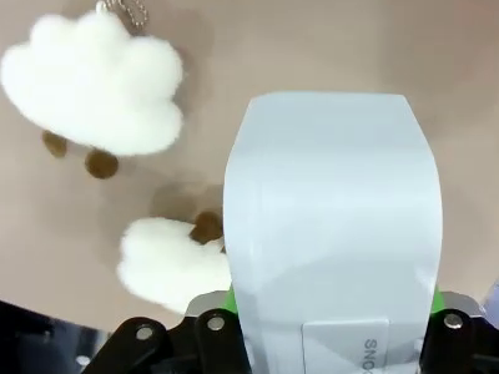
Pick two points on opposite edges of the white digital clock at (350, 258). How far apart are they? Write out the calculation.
Physical size ≈ 4.4 cm
Opposite edges: (228, 258), (439, 258)
Apparent size = 439 - 228 = 211 px
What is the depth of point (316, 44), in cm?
25.7
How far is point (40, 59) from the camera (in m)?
0.199
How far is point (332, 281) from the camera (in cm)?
9.1
